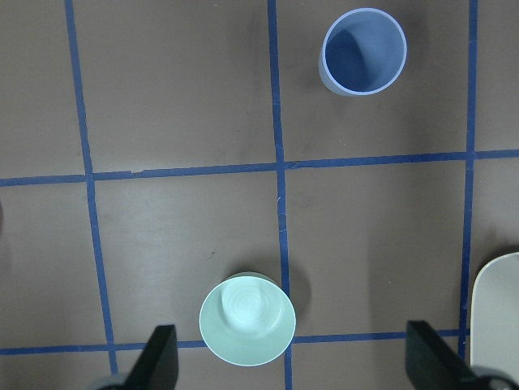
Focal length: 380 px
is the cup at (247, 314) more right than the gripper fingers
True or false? false
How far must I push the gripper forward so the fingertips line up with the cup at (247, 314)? About 33.5 cm along the axis.
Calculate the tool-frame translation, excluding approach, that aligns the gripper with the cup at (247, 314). Move 3.3 cm left and 13.8 cm down.
